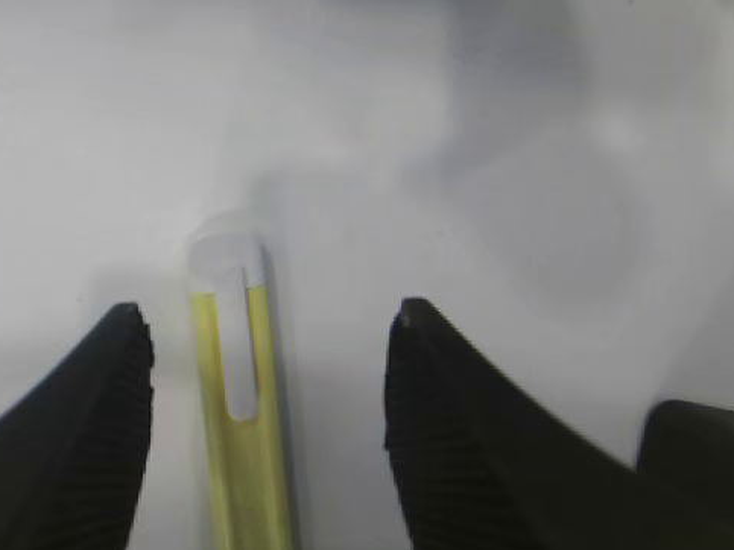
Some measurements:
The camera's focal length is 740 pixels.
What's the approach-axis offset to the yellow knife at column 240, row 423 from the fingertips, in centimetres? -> Approx. 1.5 centimetres.
